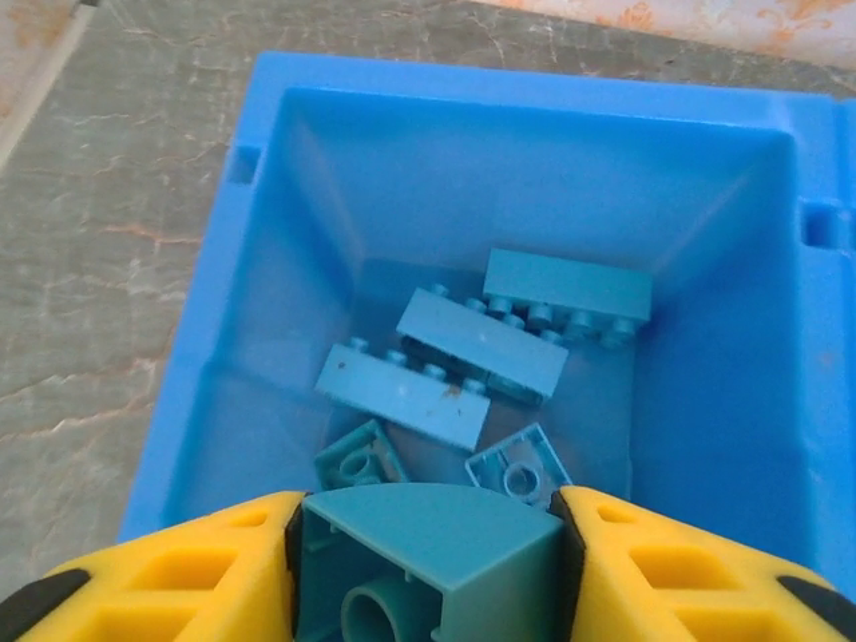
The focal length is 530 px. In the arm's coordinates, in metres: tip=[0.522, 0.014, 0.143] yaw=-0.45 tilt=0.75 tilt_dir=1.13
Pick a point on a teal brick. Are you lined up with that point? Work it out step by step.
Teal brick: pixel (442, 562)
Spot straight below the gripper: (428, 517)
Gap right in the picture ~ 0.002 m
Gap up in the picture ~ -0.005 m
Picture right, in the arm's axes = (cos(yaw), sin(yaw)) = (cos(-0.45), sin(-0.45)) = (0.900, -0.435)
Picture up, in the arm's axes = (-sin(yaw), cos(yaw)) = (0.435, 0.900)
Move = gap right * picture right + gap up * picture up = 0.002 * (0.900, -0.435) + (-0.005) * (0.435, 0.900) = (0.000, -0.005) m
Target = tip + move = (0.522, 0.014) + (0.000, -0.005) = (0.522, 0.009) m
Distance to move = sqrt(0.000**2 + (-0.005)**2) = 0.005 m
Lined up (within 0.02 m)? 0.005 < 0.02, so yes
